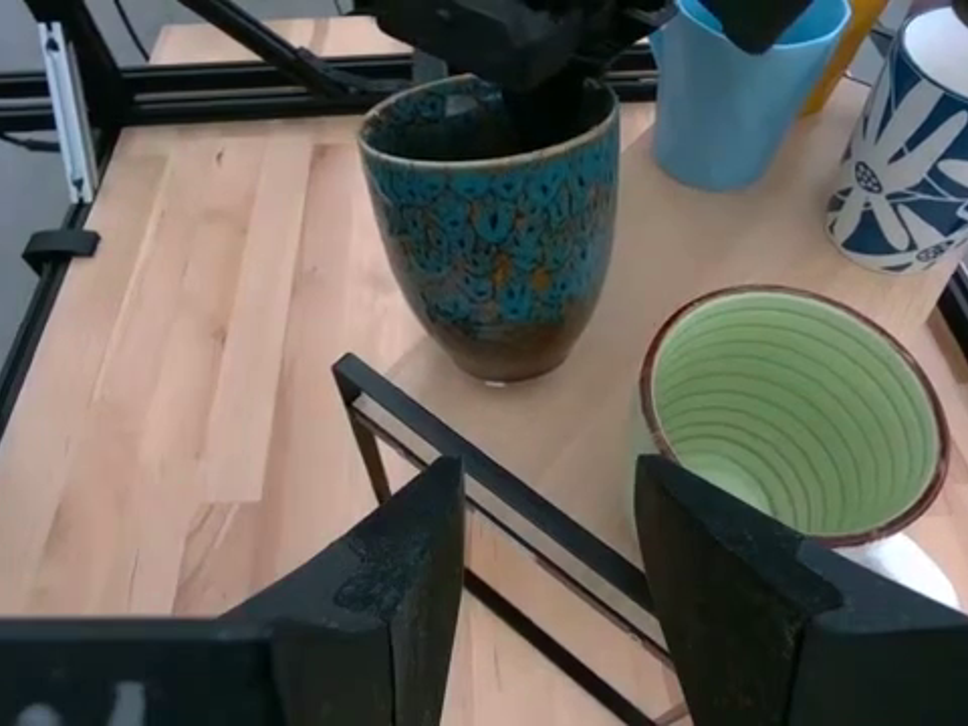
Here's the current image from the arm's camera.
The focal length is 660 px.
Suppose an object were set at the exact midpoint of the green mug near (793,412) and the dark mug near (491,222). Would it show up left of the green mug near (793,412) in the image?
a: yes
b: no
a
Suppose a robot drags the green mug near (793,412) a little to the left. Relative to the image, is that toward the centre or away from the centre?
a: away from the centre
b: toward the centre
b
